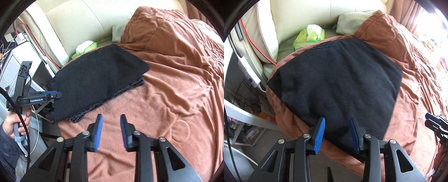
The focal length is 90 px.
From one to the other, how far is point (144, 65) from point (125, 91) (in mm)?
106

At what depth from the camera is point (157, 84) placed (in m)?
0.240

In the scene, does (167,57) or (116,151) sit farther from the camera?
(167,57)

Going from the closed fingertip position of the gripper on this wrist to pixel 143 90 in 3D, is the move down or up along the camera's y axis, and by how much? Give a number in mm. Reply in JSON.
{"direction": "up", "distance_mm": 52}

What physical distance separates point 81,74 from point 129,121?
0.216m

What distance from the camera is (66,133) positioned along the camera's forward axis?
0.231 m

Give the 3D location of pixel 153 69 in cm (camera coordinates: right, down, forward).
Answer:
(15.0, -8.9, 27.3)

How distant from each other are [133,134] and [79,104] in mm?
199

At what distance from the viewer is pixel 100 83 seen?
10.14 inches

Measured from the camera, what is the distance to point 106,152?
0.580ft

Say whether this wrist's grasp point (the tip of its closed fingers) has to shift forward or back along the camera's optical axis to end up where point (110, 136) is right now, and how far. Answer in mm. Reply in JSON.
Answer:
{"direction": "forward", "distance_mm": 71}

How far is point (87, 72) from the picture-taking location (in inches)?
11.21

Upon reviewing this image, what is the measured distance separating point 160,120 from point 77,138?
0.194 metres

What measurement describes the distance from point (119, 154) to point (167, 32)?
43.7 centimetres

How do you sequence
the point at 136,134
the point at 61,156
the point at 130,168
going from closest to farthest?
the point at 61,156 → the point at 136,134 → the point at 130,168

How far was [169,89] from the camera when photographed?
215mm

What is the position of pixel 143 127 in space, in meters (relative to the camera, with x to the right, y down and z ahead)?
(0.078, 0.078, 0.191)

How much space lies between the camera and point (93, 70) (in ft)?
0.927

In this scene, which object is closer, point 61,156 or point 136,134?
point 61,156

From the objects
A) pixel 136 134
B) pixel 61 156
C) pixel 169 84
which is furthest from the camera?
pixel 169 84

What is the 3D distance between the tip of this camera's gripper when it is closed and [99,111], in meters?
0.123

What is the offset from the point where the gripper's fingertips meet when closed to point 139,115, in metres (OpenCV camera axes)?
(0.071, 0.014, 0.083)

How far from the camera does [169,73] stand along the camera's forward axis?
241 millimetres

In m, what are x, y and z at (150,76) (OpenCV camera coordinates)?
(0.127, -0.063, 0.262)

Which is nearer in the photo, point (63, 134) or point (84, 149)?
point (84, 149)

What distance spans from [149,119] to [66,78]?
0.996 feet

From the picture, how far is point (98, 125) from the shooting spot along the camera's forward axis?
9.4 centimetres
